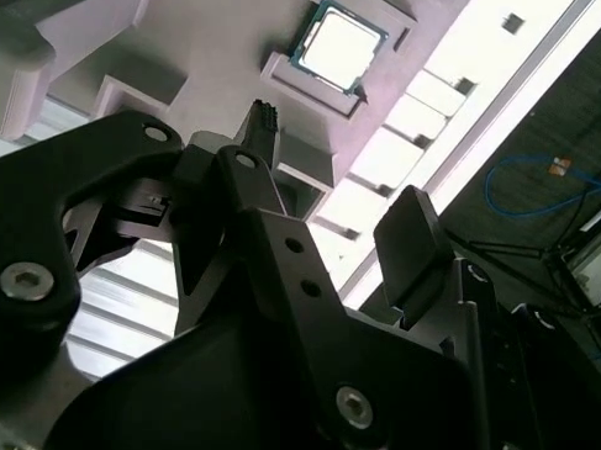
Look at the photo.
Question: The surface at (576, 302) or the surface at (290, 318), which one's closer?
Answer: The surface at (290, 318), it seems.

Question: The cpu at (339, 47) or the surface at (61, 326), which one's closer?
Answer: The surface at (61, 326), it seems.

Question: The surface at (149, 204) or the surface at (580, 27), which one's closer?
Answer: The surface at (149, 204), it seems.

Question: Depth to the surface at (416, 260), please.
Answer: I'd estimate 13.7 cm.

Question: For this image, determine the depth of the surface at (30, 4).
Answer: Roughly 14.2 cm from the viewpoint.

